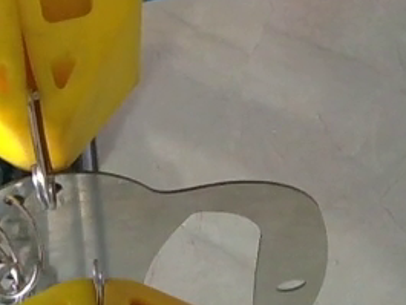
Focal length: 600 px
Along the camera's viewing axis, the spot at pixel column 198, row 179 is 0.558 m out.
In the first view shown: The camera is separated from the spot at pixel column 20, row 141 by 0.106 m.
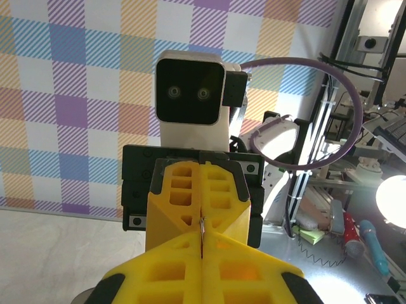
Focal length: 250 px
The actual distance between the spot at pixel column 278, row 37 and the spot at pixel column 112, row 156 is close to 0.573 m.
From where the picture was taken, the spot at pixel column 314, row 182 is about 1.165 m away.
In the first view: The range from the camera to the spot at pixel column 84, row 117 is 0.113 m.
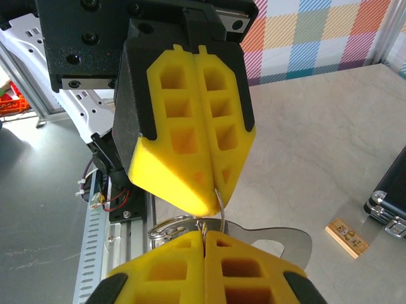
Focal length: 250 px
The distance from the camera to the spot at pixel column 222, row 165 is 0.095 m.
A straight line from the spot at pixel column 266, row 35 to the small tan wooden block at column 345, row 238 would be 0.543 m long.
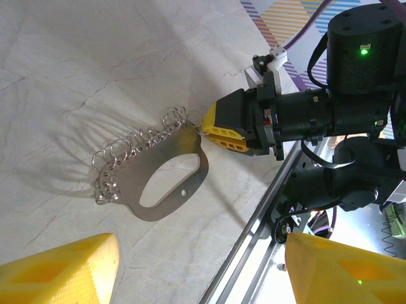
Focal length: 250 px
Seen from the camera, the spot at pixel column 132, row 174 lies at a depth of 0.259 m.
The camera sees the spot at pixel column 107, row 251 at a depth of 0.084 m.
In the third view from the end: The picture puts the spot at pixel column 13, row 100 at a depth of 0.683 m.
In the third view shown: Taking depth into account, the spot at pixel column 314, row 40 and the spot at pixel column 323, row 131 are 0.314 m apart.
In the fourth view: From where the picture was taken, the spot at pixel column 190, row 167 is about 0.309 m away.
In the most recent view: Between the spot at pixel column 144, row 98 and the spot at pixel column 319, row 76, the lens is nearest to the spot at pixel column 144, row 98.
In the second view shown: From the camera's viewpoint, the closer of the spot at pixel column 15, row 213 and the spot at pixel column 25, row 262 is the spot at pixel column 25, row 262.
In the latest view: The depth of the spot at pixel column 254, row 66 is 0.330 m.
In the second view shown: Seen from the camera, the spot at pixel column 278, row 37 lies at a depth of 0.640 m.
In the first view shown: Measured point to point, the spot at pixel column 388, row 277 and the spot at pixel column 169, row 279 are 0.163 m apart.
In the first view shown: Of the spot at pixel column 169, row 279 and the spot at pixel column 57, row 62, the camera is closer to the spot at pixel column 57, row 62.
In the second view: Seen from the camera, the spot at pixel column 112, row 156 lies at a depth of 0.754 m.
